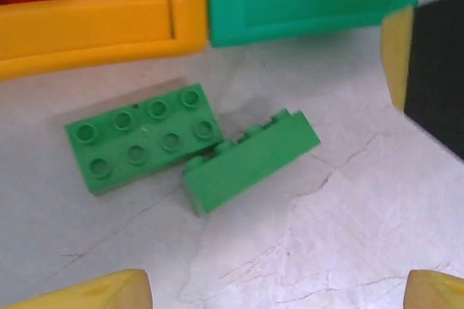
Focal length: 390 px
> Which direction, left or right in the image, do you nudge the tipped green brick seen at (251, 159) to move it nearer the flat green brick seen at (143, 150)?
left
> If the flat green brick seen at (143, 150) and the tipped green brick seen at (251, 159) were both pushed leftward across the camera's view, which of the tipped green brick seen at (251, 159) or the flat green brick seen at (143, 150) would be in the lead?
the flat green brick
